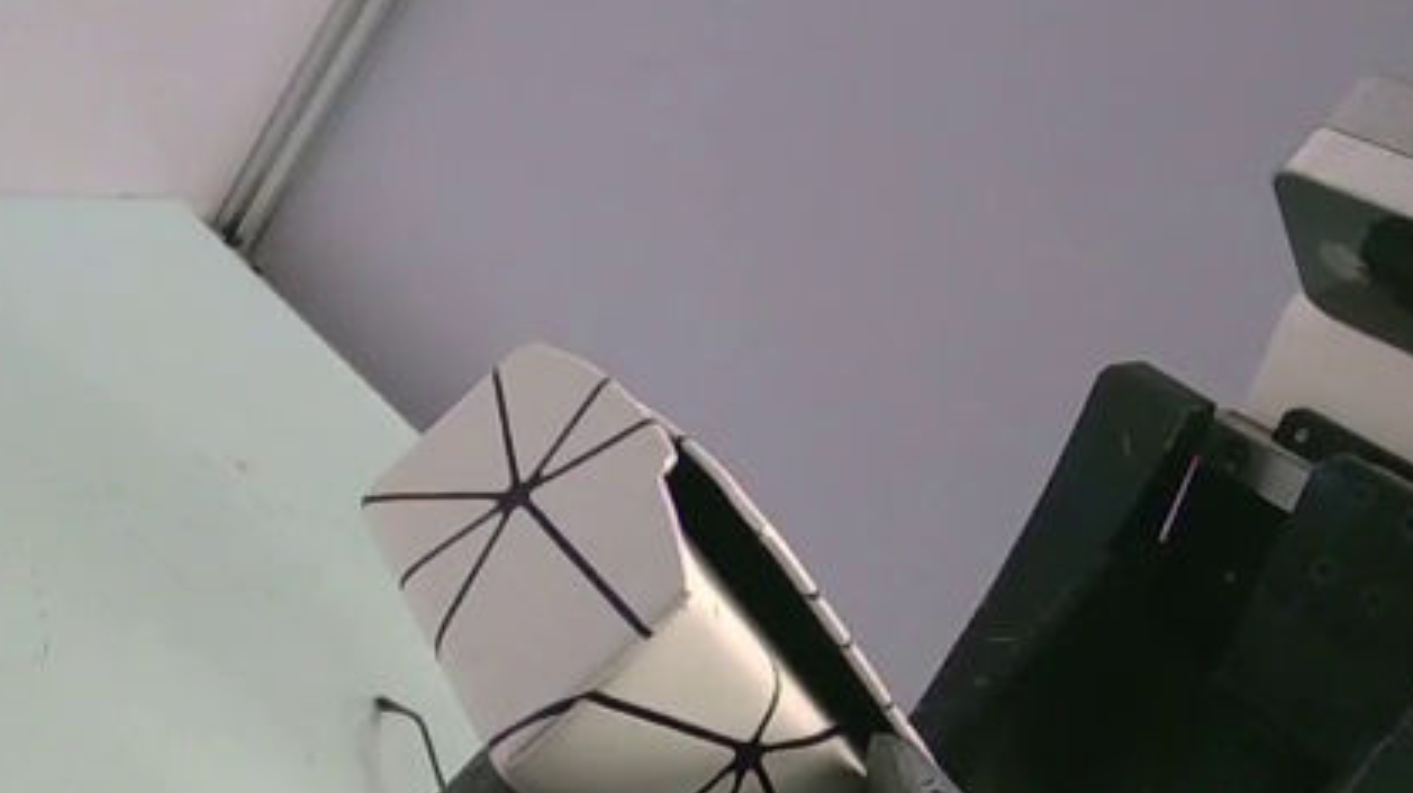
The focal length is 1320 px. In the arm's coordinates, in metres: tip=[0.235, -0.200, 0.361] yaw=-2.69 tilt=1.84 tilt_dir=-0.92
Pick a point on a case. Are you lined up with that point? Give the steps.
Case: pixel (706, 767)
Going straight down, the gripper lands at: (700, 730)
Offset right in the image: about -0.001 m
Offset up in the image: about -0.009 m
Image right, in the arm's axes = (cos(yaw), sin(yaw)) = (cos(-2.69), sin(-2.69)) = (-0.900, -0.436)
Image up, in the arm's axes = (-sin(yaw), cos(yaw)) = (0.436, -0.900)
Move = offset right * image right + offset up * image up = -0.001 * (-0.900, -0.436) + (-0.009) * (0.436, -0.900) = (-0.003, 0.009) m
Target = tip + move = (0.235, -0.200) + (-0.003, 0.009) = (0.232, -0.191) m
Length of the move = sqrt((-0.003)^2 + 0.009^2) = 0.009 m
Lined up (within 0.02 m)? 0.009 < 0.02, so yes
